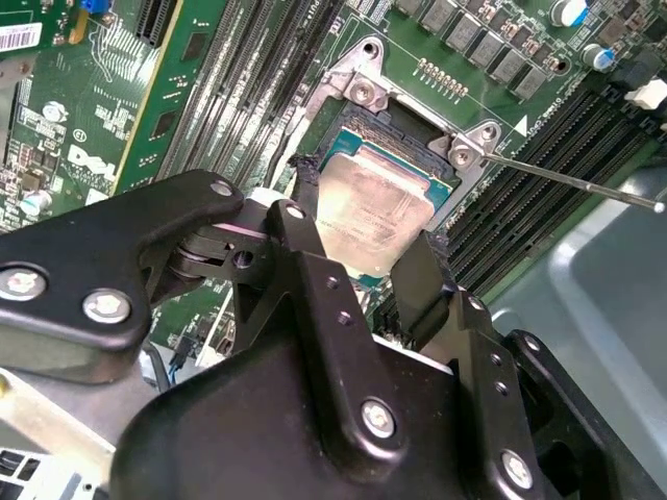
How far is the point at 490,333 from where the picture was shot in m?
0.11

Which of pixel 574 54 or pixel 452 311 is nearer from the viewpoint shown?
pixel 452 311

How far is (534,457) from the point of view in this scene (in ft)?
0.23

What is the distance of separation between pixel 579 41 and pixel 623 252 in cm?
8.2

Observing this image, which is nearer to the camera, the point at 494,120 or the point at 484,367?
the point at 484,367

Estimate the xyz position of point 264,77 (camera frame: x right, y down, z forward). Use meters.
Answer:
(-0.025, -0.062, 0.150)

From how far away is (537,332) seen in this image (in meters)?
0.18

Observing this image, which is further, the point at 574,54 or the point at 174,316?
the point at 174,316

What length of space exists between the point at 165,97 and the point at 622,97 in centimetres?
15.6

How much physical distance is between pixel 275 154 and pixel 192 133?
3.3cm

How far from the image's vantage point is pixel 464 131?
16.0 cm

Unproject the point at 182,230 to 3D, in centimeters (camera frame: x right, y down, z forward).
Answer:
(-3.2, -0.4, 8.9)

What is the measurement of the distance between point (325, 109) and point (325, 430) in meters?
0.12

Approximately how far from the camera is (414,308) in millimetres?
136

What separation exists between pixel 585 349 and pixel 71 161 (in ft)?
0.72

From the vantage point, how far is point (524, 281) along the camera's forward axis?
0.646ft

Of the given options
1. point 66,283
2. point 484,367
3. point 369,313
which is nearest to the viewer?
point 66,283

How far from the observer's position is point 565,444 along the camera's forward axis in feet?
0.30

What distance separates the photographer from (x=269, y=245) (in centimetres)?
10.5

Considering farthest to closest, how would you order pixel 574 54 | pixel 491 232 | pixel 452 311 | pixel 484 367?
1. pixel 491 232
2. pixel 574 54
3. pixel 452 311
4. pixel 484 367

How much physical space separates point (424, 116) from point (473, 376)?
3.95 inches

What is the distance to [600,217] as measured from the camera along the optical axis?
0.583 feet

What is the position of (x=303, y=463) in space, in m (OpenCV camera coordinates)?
(-0.004, 0.030, 0.057)
